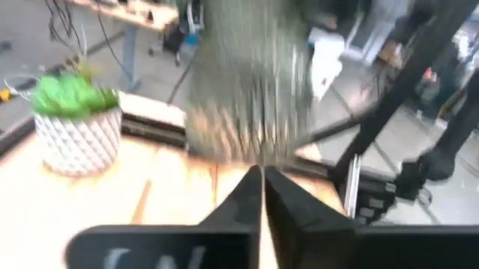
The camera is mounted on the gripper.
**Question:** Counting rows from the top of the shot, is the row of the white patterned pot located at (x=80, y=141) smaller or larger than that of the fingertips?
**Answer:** smaller

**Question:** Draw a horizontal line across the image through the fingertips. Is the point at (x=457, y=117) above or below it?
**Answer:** above

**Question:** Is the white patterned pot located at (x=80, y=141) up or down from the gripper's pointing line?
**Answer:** down

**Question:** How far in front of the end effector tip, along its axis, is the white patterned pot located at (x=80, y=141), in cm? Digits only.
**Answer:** 28.1

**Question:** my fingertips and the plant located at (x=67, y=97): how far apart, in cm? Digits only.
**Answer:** 40.1

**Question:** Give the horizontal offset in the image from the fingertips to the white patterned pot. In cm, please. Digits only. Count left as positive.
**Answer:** 28.3

